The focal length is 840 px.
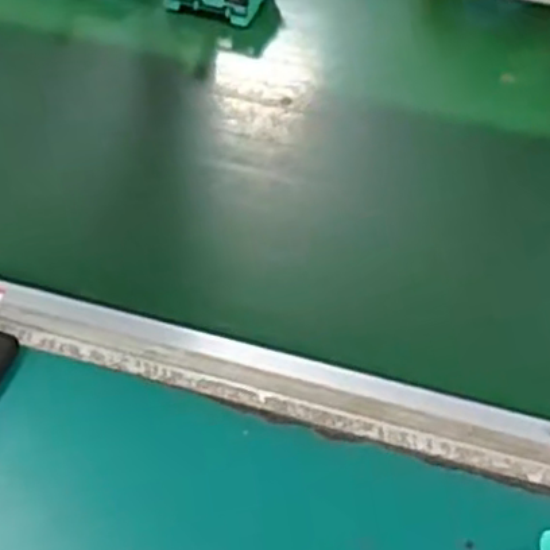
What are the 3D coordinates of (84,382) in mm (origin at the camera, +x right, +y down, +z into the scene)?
(-93, 54, 434)

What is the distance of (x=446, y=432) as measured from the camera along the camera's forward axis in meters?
0.41

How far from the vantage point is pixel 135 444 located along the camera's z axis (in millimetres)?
409

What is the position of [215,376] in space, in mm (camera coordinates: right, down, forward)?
(-29, 52, 437)

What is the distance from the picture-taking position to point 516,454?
0.40 m

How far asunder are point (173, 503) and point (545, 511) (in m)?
0.17

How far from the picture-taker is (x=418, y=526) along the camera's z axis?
0.37 metres

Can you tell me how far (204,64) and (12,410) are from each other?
1.076 ft

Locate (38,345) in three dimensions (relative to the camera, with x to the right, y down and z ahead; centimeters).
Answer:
(-12.0, 3.7, 45.3)

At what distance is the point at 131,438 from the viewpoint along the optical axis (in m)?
0.41

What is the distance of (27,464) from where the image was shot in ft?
1.32

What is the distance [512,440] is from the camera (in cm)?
40.2

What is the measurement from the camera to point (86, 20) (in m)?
0.68

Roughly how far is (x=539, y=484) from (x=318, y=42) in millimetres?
481

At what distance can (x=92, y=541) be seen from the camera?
1.241 ft
